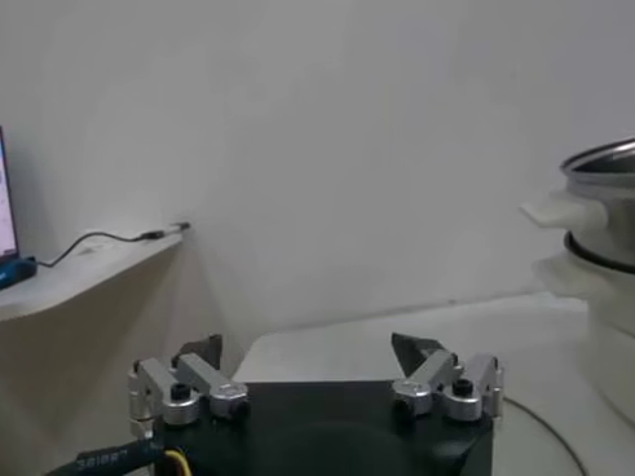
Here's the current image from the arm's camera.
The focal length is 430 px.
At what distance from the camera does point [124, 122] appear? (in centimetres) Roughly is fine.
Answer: 68 centimeters
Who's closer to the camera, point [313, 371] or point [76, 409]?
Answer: point [313, 371]
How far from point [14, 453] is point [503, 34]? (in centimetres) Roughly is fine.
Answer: 119 centimeters
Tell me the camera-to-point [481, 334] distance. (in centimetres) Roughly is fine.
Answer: 58 centimeters
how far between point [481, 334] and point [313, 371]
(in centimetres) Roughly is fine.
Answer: 23 centimeters
